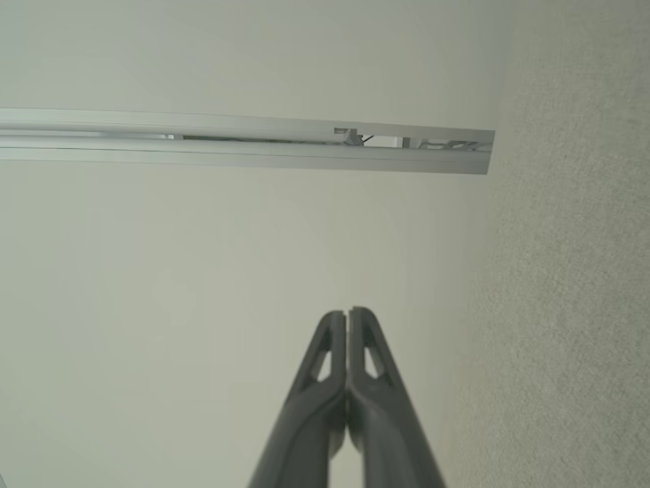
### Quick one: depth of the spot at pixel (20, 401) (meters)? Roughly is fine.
~0.87 metres.

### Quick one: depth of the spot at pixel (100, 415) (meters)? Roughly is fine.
~0.88 metres.

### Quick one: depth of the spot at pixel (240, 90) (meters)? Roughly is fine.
~0.67 metres.

